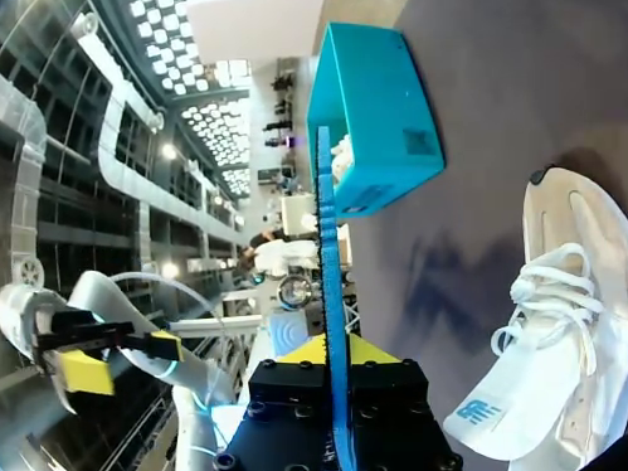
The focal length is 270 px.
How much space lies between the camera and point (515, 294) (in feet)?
0.44

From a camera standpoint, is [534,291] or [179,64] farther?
[179,64]

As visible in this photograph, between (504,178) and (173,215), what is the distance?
845.8 cm

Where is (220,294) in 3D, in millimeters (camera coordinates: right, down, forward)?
(-3127, 1924, 8307)

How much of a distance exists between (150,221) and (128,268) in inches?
65.41

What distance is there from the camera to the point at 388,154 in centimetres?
32.7

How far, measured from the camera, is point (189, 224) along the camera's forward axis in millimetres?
8019

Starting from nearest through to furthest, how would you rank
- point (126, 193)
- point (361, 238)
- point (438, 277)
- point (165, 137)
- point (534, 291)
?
point (534, 291)
point (438, 277)
point (361, 238)
point (126, 193)
point (165, 137)

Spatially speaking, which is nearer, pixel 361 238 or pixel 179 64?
pixel 361 238

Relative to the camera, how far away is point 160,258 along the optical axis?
673.5 cm

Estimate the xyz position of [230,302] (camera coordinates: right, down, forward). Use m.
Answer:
(-2.703, 2.144, 8.062)

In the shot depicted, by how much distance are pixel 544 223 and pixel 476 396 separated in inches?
4.95

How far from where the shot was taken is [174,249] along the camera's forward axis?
731.3cm

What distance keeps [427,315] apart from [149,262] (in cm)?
753.3

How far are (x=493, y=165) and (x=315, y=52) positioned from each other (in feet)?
18.23

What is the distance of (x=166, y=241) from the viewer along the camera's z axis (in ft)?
23.22

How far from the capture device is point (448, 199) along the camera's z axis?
346 millimetres

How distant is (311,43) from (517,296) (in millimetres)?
6230

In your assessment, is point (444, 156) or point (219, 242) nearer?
point (444, 156)

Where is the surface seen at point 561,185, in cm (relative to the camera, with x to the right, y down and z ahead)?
(16.9, -3.6, 12.0)

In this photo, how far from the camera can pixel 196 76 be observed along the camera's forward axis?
19.676 feet

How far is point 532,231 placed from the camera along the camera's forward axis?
15.0cm

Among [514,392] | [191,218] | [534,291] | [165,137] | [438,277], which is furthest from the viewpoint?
[191,218]
